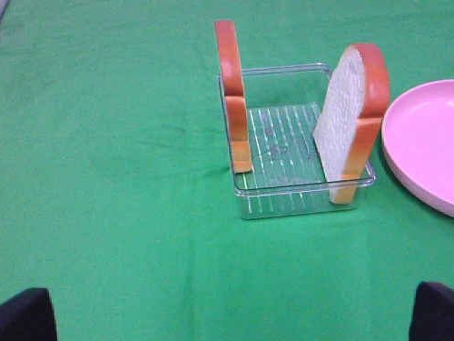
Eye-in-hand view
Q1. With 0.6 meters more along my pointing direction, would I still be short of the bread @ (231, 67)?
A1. No.

